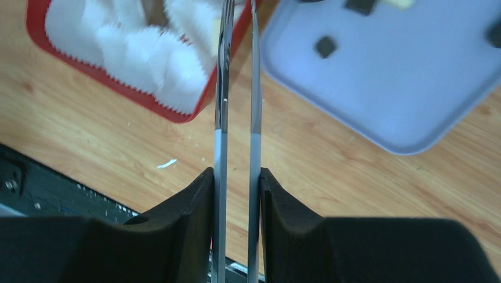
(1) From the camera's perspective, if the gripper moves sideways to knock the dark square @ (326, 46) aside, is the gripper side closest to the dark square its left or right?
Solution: Right
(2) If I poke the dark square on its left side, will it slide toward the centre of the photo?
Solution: No
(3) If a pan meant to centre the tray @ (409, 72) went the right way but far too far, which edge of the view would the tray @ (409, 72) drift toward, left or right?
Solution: Left
